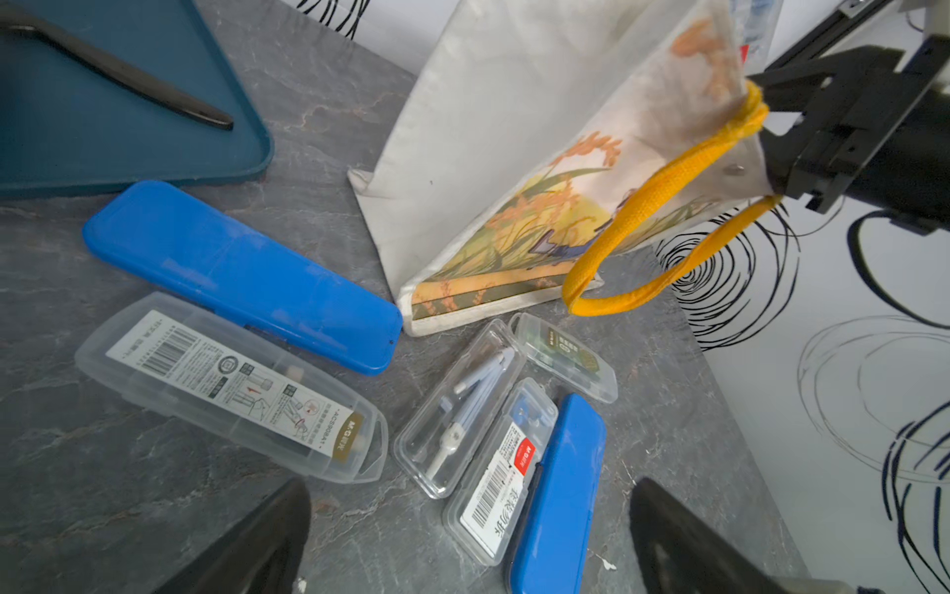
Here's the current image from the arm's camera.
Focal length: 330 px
Suppose a robot must pull the blue case at (160,233), not push it, so it ends up further off-centre in the image. Which side of the blue case at (160,233) should the gripper hold, right or left?
left

Is a leftward sweep from the image centre the one that risks meeting the blue case at (160,233)?
yes

